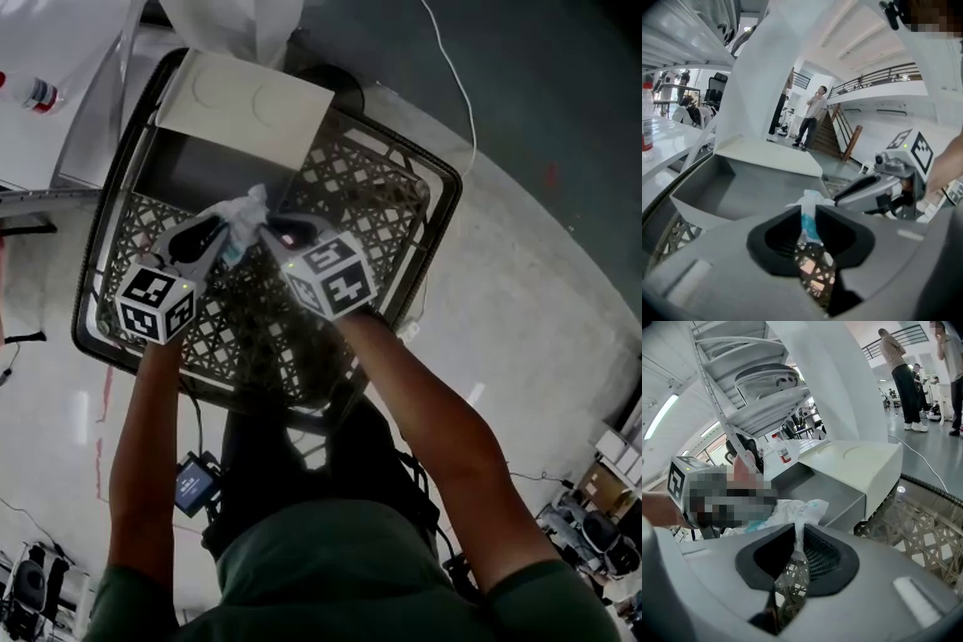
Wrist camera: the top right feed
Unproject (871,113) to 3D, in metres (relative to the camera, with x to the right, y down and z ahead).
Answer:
(2.696, -1.872, 2.998)

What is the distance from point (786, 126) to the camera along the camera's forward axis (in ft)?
9.814

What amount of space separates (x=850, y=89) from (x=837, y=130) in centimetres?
208.4

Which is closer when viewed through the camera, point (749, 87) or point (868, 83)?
point (749, 87)

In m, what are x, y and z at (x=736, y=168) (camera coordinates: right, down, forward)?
(-0.148, 0.019, 0.187)

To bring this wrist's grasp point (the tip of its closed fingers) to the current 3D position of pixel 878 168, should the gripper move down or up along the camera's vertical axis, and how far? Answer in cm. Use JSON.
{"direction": "up", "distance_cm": 3.8}

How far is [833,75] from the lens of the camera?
4.026 metres

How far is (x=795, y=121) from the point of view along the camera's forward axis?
251.8 cm

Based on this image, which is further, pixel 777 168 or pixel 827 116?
pixel 827 116

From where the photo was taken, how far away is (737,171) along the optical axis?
0.191 m

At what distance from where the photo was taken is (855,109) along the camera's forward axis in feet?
11.678

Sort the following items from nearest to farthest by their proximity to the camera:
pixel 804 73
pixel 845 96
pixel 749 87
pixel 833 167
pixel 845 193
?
pixel 845 193
pixel 749 87
pixel 833 167
pixel 845 96
pixel 804 73

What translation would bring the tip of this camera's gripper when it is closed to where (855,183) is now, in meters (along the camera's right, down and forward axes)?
(0.087, -0.010, 0.048)

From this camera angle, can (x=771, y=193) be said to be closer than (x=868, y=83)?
Yes

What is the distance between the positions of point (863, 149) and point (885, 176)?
3.953 metres

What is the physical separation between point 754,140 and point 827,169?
156.8 centimetres

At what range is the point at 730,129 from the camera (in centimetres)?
32.7

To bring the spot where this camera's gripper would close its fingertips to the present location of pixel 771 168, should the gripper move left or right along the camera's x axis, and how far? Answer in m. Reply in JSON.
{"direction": "left", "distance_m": 0.077}

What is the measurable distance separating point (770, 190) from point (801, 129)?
220.4cm

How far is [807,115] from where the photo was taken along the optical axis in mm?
2089

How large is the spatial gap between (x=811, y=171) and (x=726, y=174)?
19.6cm

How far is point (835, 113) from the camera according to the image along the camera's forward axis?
12.835 feet

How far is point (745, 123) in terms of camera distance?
1.103ft

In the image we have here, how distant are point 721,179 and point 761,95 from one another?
328mm

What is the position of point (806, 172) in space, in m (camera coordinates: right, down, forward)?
(0.009, 0.027, 0.217)

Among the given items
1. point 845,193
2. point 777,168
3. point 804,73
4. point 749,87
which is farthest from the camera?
point 804,73

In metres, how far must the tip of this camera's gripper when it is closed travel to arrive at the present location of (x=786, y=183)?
0.136
